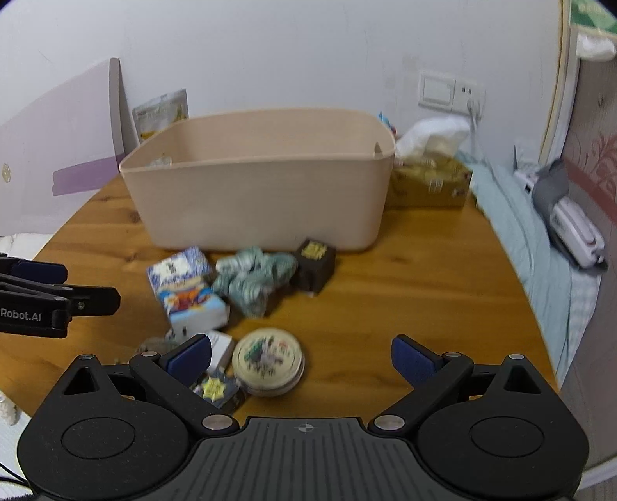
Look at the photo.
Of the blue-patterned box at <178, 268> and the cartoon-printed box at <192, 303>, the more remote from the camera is the blue-patterned box.
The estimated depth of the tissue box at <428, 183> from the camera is 361 mm.
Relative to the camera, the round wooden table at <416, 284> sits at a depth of 284 mm.
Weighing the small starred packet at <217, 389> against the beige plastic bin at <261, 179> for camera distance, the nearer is the small starred packet.
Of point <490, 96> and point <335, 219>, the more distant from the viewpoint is point <490, 96>.
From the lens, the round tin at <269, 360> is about 201 mm away.
